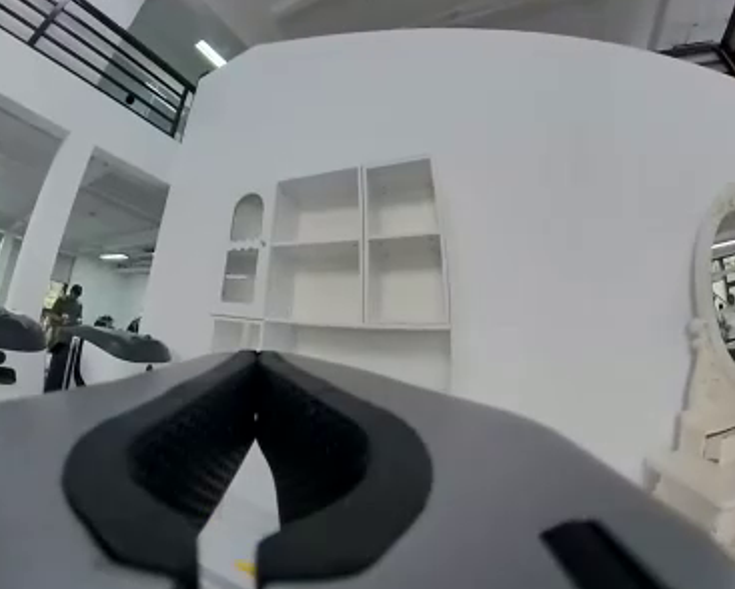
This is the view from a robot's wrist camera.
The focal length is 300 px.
**Question:** So how far away from us is the spot at pixel (451, 205) in this picture? (Unit: metres) Roughly is fine.
**Answer:** 1.3 m, roughly.

**Question:** Looking at this photo, what's the depth of the spot at pixel (397, 297)? (Unit: metres) Roughly is fine.
**Answer:** I'd estimate 1.3 m.

**Question:** Compare the spot at pixel (1, 159) with the spot at pixel (91, 201): which one is closer to the camera?
**Answer:** Should be the spot at pixel (1, 159).

**Question:** What's the spatial distance between the spot at pixel (91, 201) and the spot at pixel (451, 205)? (Unit: metres) Roughly is fine.
**Answer:** About 4.0 m.

**Question:** Compute the depth difference, the spot at pixel (385, 27) minus the spot at pixel (285, 187). (Unit: metres) Roughly is fine.
**Answer:** The spot at pixel (385, 27) sits 2.6 m further back.

**Question:** Say the depth of the spot at pixel (439, 259). (Unit: metres) Roughly is fine.
**Answer:** 1.3 m, roughly.

